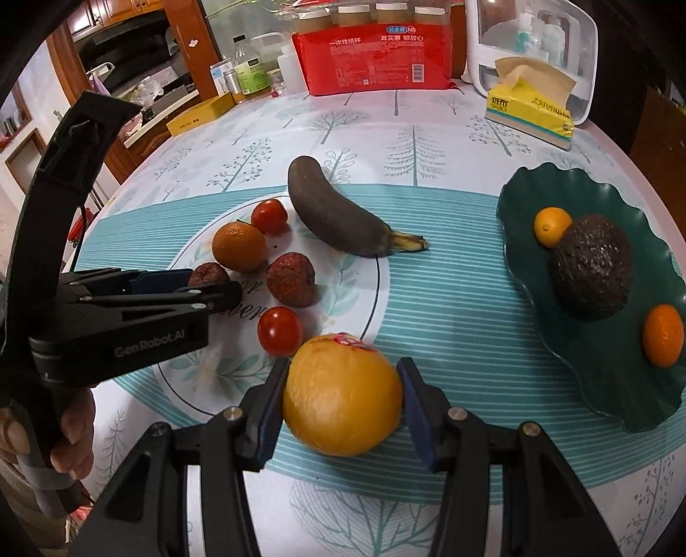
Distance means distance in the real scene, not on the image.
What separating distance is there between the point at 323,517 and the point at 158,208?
392 millimetres

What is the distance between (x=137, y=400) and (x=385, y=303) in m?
0.205

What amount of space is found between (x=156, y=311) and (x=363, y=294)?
118 millimetres

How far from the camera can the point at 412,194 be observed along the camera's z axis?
8.12 inches

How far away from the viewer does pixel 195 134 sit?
1.486 ft

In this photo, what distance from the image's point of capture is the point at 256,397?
3.32 inches

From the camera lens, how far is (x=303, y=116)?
353mm

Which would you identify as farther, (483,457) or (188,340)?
(188,340)

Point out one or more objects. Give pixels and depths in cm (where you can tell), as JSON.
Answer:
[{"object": "white appliance", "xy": [532, 38]}, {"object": "green plate", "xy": [535, 201], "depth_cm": 16.5}, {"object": "avocado", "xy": [591, 265]}, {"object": "red pack", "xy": [372, 56]}, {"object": "yellow tissue box", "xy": [530, 107], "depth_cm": 21.8}, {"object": "large yellow-orange citrus", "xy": [341, 396], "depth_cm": 8.5}]

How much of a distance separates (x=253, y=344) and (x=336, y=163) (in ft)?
0.655

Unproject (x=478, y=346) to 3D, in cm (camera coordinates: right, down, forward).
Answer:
(7.6, 3.0, 13.4)

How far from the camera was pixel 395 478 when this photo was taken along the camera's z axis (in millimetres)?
106

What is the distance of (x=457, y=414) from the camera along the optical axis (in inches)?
2.85

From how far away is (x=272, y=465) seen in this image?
0.118 metres

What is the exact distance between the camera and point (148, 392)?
0.490 feet

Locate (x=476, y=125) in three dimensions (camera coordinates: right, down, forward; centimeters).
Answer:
(18.1, -23.1, 27.0)

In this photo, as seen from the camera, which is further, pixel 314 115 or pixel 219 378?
pixel 314 115

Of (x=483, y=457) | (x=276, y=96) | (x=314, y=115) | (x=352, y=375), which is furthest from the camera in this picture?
(x=276, y=96)
